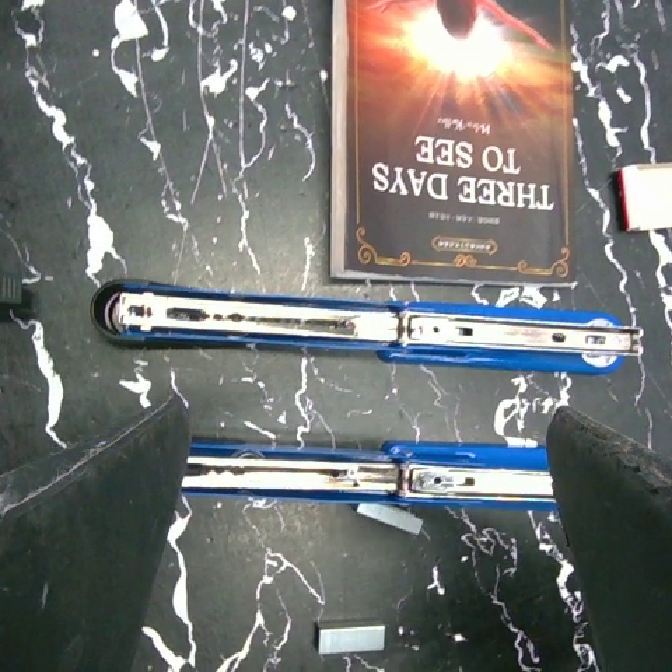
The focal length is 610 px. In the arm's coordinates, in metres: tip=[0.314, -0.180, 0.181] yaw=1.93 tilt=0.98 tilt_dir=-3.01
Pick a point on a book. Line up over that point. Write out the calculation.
Book: pixel (451, 147)
Where the gripper would land: (266, 398)
Offset right in the picture ≈ 0.097 m
Offset up in the picture ≈ 0.135 m
Picture right, in the arm's axes = (cos(yaw), sin(yaw)) = (cos(1.93), sin(1.93)) = (-0.352, 0.936)
Picture up, in the arm's axes = (-sin(yaw), cos(yaw)) = (-0.936, -0.352)
Move = offset right * picture right + offset up * picture up = 0.097 * (-0.352, 0.936) + 0.135 * (-0.936, -0.352) = (-0.161, 0.043) m
New position = tip + move = (0.314, -0.180) + (-0.161, 0.043) = (0.153, -0.137) m
Distance to move = sqrt((-0.161)^2 + 0.043^2) = 0.167 m
Lined up to begin with (within 0.02 m)? 0.167 >= 0.02, so no
